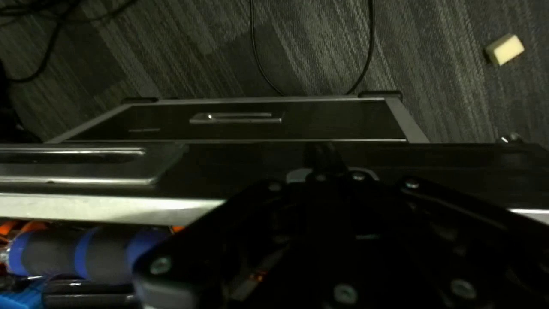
Q: Estimate how far from the lens pixel (505,135) is.
A: 97.1 cm
